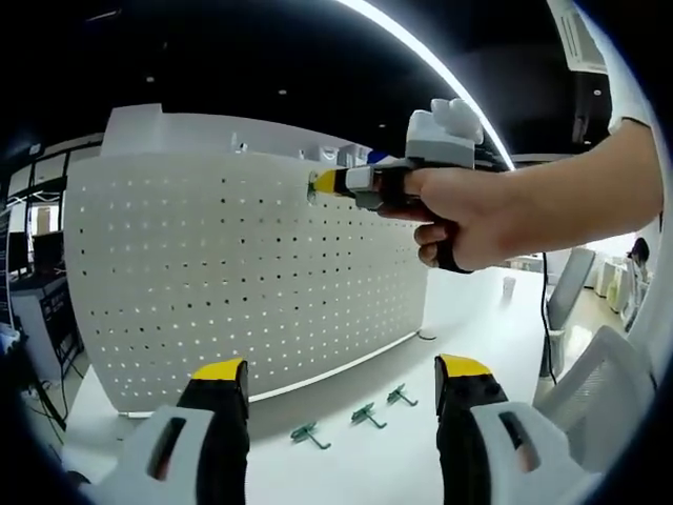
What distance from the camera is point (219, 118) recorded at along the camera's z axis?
2105 mm

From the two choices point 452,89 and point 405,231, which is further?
point 452,89

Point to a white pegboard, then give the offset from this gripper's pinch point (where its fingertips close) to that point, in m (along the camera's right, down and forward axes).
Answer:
[242,284], offset (-0.125, -0.014, 0.148)

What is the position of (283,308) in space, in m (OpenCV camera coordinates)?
(-0.082, 0.076, 0.313)

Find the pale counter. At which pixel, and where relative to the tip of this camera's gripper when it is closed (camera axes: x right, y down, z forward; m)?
(473, 336), offset (0.369, 0.165, 0.376)

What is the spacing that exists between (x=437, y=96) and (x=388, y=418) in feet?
10.93

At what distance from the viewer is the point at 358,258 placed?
0.39m

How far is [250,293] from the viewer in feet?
0.92

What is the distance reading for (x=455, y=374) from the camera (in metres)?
0.08

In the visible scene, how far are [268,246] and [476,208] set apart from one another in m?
0.25

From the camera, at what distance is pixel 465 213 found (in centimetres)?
14.2

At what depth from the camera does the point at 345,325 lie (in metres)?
0.39

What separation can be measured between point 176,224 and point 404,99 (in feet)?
10.46

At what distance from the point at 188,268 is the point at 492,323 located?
77.5cm

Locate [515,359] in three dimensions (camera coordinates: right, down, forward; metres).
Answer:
(0.407, 0.235, 0.351)

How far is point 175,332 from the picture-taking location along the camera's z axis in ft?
0.71

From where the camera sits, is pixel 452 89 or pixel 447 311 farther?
pixel 452 89

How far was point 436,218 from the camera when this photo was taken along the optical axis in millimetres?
195

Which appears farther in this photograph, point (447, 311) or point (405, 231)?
point (447, 311)
